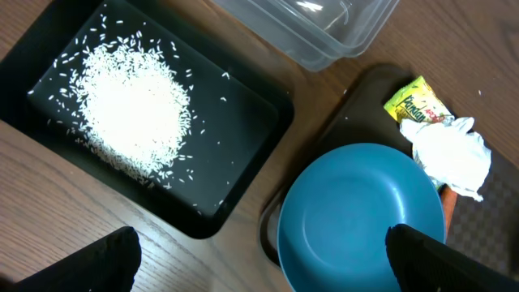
In the wrist camera image, which vertical direction is the blue plate at (362,191) from the black tray at (244,122)? Reply with down or up.
Options: up | down
down
Determine if the blue plate at (362,191) sits right or left of the black tray at (244,122) in the picture.
Options: left | right
right
